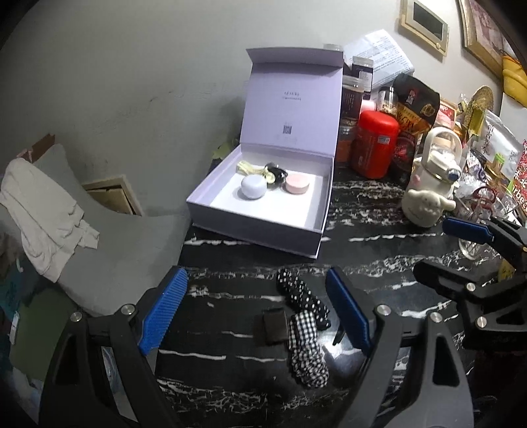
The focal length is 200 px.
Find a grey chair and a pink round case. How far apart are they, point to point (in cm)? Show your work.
Grey chair: pixel (109, 250), depth ≈ 63.9 cm
Pink round case: pixel (296, 184), depth ≈ 40.1 cm
Gap across the image ≈ 70.1 cm
Depth gap = 63.9 - 40.1 = 23.8 cm
Total distance = sqrt(gap across the image^2 + depth gap^2) = sqrt(70.1^2 + 23.8^2) = 74.0 cm
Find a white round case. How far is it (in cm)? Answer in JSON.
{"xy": [253, 186], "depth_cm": 38.5}
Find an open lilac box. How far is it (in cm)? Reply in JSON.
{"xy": [257, 230], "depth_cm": 30.6}
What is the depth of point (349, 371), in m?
0.169
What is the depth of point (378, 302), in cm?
23.2
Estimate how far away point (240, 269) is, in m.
0.295
